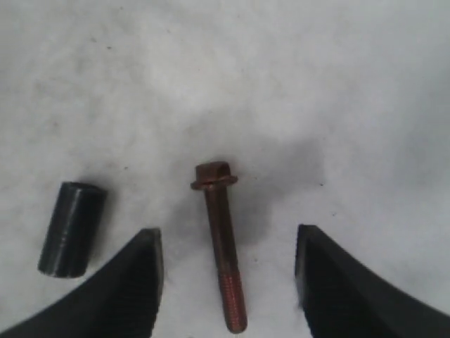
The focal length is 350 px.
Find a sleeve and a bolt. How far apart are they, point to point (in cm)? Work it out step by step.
Sleeve: pixel (72, 227), depth ≈ 13.1 cm
Bolt: pixel (219, 246), depth ≈ 14.8 cm
Offset across the image ≈ 5.6 cm
Depth offset = 14.8 − 13.1 = 1.7 cm
Straight-line distance = √(offset across the image² + depth offset²) = √(5.6² + 1.7²) = 5.9 cm
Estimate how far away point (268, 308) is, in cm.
16.0
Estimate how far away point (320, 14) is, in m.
0.17
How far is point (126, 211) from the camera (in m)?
0.15
